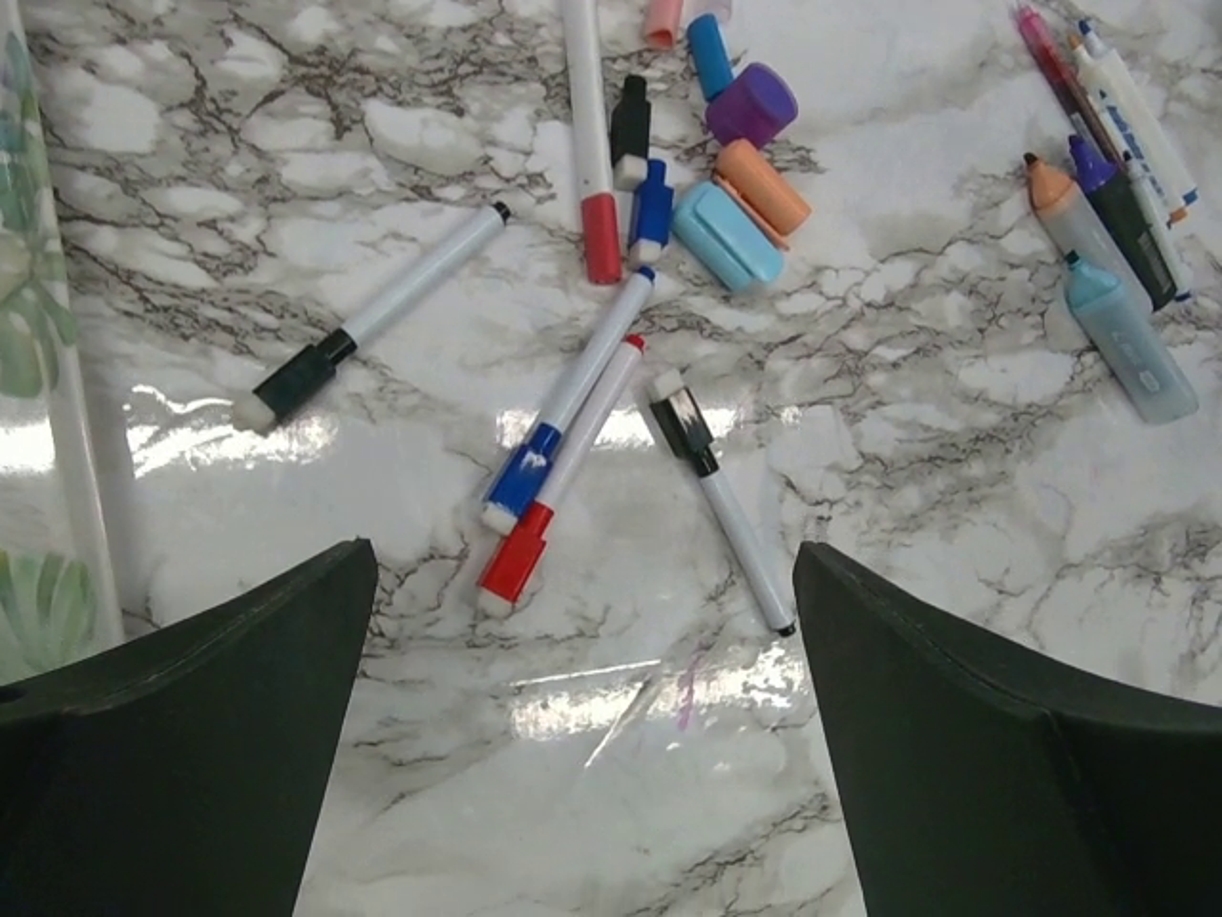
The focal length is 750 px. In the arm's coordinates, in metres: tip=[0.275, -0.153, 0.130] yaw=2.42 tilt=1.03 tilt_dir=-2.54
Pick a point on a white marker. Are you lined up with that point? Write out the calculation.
White marker: at (298, 381)
Where the gripper would land if it went straight down: (473, 558)
Gap right in the picture ≈ -0.056 m
Gap up in the picture ≈ 0.053 m
Picture right, in the arm's axes = (cos(yaw), sin(yaw)) = (cos(2.42), sin(2.42)) = (-0.751, 0.661)
Picture up, in the arm's axes = (-sin(yaw), cos(yaw)) = (-0.661, -0.751)
Move = gap right * picture right + gap up * picture up = -0.056 * (-0.751, 0.661) + 0.053 * (-0.661, -0.751) = (0.007, -0.077) m
New position = tip + move = (0.275, -0.153) + (0.007, -0.077) = (0.282, -0.230) m
Distance to move = sqrt(0.007^2 + (-0.077)^2) = 0.077 m
Lined up (within 0.02 m)? 0.077 >= 0.02, so no
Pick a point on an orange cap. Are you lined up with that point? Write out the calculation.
Orange cap: at (745, 172)
Where the gripper would land if it went straight down: (473, 558)
Gap right in the picture ≈ 0.096 m
Gap up in the picture ≈ 0.143 m
Picture right, in the arm's axes = (cos(yaw), sin(yaw)) = (cos(2.42), sin(2.42)) = (-0.751, 0.661)
Picture up, in the arm's axes = (-sin(yaw), cos(yaw)) = (-0.661, -0.751)
Move = gap right * picture right + gap up * picture up = 0.096 * (-0.751, 0.661) + 0.143 * (-0.661, -0.751) = (-0.167, -0.044) m
New position = tip + move = (0.275, -0.153) + (-0.167, -0.044) = (0.108, -0.197) m
Distance to move = sqrt((-0.167)^2 + (-0.044)^2) = 0.173 m
Lined up (within 0.02 m)? 0.173 >= 0.02, so no
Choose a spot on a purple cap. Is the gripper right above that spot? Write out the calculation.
Purple cap: at (757, 106)
Where the gripper would land if it went straight down: (473, 558)
Gap right in the picture ≈ 0.095 m
Gap up in the picture ≈ 0.163 m
Picture right, in the arm's axes = (cos(yaw), sin(yaw)) = (cos(2.42), sin(2.42)) = (-0.751, 0.661)
Picture up, in the arm's axes = (-sin(yaw), cos(yaw)) = (-0.661, -0.751)
Move = gap right * picture right + gap up * picture up = 0.095 * (-0.751, 0.661) + 0.163 * (-0.661, -0.751) = (-0.179, -0.060) m
New position = tip + move = (0.275, -0.153) + (-0.179, -0.060) = (0.096, -0.213) m
Distance to move = sqrt((-0.179)^2 + (-0.060)^2) = 0.189 m
Lined up (within 0.02 m)? 0.189 >= 0.02, so no
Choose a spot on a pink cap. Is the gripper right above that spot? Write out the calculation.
Pink cap: at (659, 39)
Where the gripper would land if it went straight down: (473, 558)
Gap right in the picture ≈ 0.068 m
Gap up in the picture ≈ 0.201 m
Picture right, in the arm's axes = (cos(yaw), sin(yaw)) = (cos(2.42), sin(2.42)) = (-0.751, 0.661)
Picture up, in the arm's axes = (-sin(yaw), cos(yaw)) = (-0.661, -0.751)
Move = gap right * picture right + gap up * picture up = 0.068 * (-0.751, 0.661) + 0.201 * (-0.661, -0.751) = (-0.184, -0.106) m
New position = tip + move = (0.275, -0.153) + (-0.184, -0.106) = (0.091, -0.259) m
Distance to move = sqrt((-0.184)^2 + (-0.106)^2) = 0.212 m
Lined up (within 0.02 m)? 0.212 >= 0.02, so no
